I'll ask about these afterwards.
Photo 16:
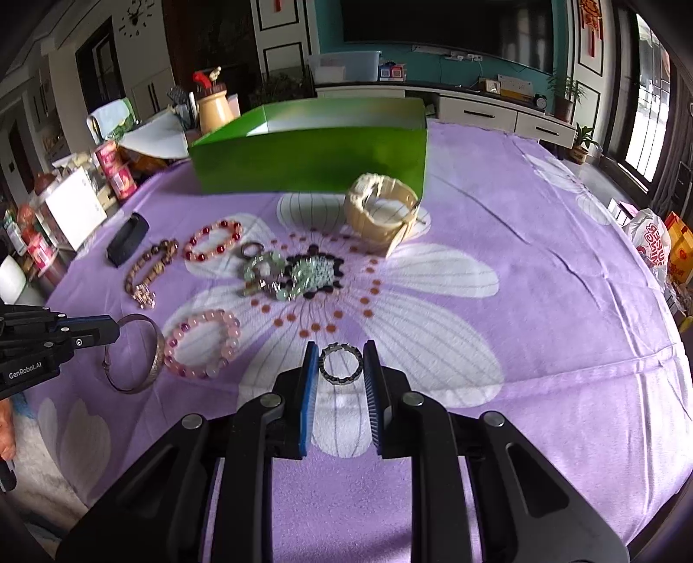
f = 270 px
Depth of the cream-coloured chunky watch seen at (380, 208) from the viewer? Roughly 24.6 cm from the viewpoint.
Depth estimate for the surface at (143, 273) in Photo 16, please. About 21.4 cm.
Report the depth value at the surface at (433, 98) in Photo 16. Around 146.6 cm.
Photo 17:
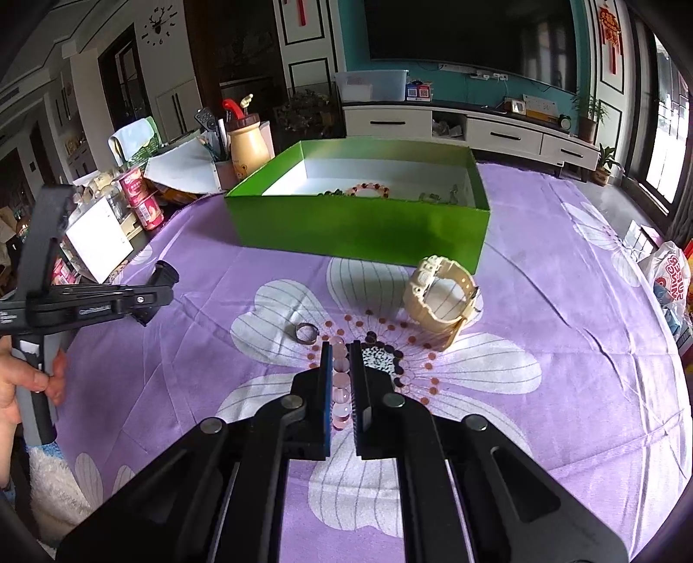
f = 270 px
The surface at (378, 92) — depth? About 145.0 cm from the camera.
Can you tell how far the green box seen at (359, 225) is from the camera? 24.3 cm, roughly.
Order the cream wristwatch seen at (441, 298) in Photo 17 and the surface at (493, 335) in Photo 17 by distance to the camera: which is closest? Going with the surface at (493, 335) in Photo 17.
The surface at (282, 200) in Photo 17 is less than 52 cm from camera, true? Yes
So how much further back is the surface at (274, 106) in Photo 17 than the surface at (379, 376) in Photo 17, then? 300.0 cm more distance.
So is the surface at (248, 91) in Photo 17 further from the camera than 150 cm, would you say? Yes
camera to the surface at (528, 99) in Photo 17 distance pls Roughly 129.6 cm.
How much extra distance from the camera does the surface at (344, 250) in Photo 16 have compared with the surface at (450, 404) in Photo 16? The surface at (344, 250) in Photo 16 sits 8.8 cm further back.
